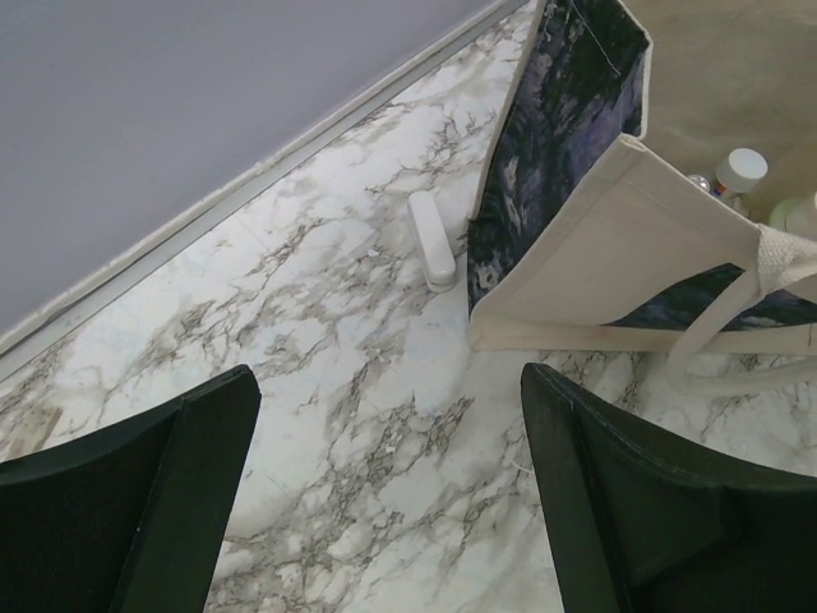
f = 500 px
What's the forward offset of the white cap at x=738, y=173 from the fingertips along the tool axis (cm)? Number only.
24.4

In which direction and by how much should the end effector translate sideways to align with the white cap at x=738, y=173 (cm)?
right 26.0

